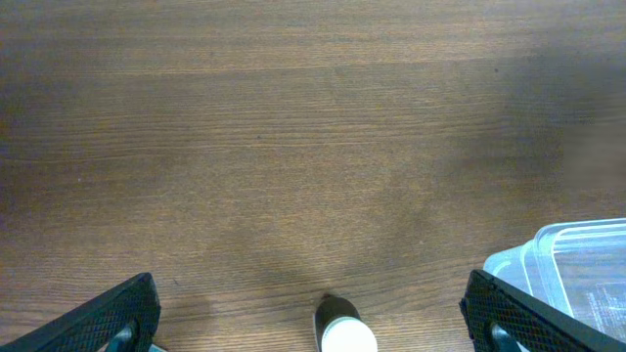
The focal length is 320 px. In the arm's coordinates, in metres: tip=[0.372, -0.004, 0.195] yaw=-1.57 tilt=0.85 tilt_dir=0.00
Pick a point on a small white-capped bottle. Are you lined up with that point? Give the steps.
Small white-capped bottle: at (344, 335)
Spot straight below the gripper: (310, 301)
Offset right in the image ≈ 0.020 m
Offset up in the image ≈ -0.019 m
Image right, in the arm's axes = (cos(yaw), sin(yaw)) = (cos(-1.57), sin(-1.57)) = (0.001, -1.000)
Image up, in the arm's axes = (-sin(yaw), cos(yaw)) = (1.000, 0.001)
Move = offset right × image right + offset up × image up = 0.020 × (0.001, -1.000) + (-0.019) × (1.000, 0.001) = (-0.019, -0.020) m
New position = tip + move = (0.372, -0.004) + (-0.019, -0.020) = (0.353, -0.024) m
Distance to move = √((-0.019)² + (-0.020)²) = 0.028 m
Lined up (within 0.02 m)? 0.028 ≥ 0.02, so no
